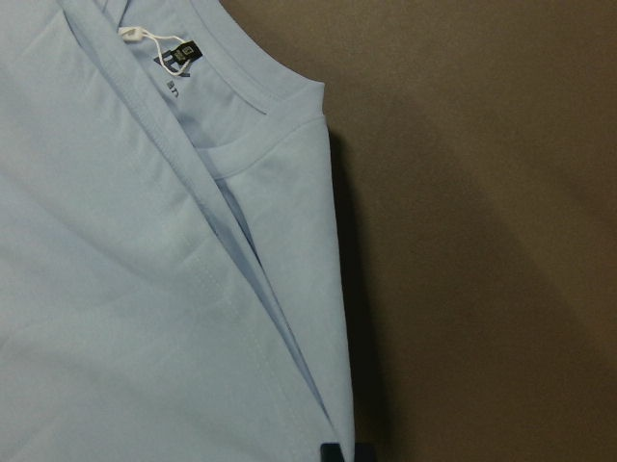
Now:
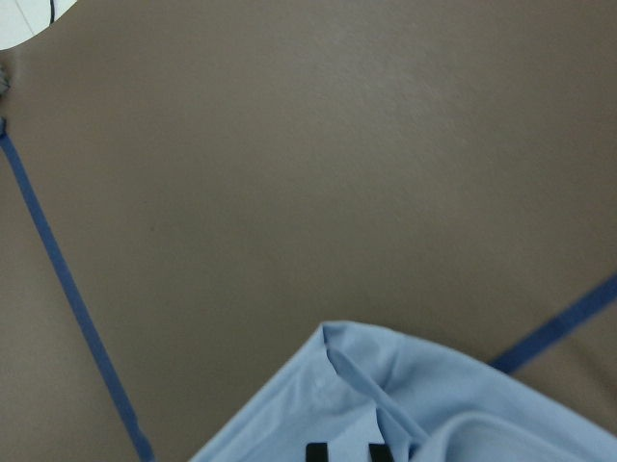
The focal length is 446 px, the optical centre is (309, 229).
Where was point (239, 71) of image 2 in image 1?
out of view
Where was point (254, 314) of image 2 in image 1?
out of view
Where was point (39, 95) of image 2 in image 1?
out of view
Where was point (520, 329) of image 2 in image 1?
out of view
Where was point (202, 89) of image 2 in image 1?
out of view
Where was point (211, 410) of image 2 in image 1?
out of view
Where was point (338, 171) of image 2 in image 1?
out of view
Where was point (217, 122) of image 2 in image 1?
out of view
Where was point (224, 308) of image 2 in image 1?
out of view
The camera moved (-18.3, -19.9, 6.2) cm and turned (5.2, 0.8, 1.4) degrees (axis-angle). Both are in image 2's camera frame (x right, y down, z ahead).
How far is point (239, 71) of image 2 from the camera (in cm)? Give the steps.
In image 1: out of view, so can't triangulate
Depth by eye ≈ 30.8 cm
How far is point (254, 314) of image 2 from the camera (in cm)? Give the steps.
In image 1: out of view, so can't triangulate
Depth by eye ≈ 26.7 cm
